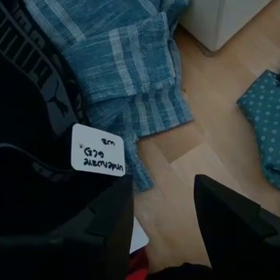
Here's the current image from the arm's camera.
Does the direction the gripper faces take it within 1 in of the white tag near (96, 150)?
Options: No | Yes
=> No
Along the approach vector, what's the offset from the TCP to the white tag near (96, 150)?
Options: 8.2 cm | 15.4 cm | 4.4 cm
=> 8.2 cm
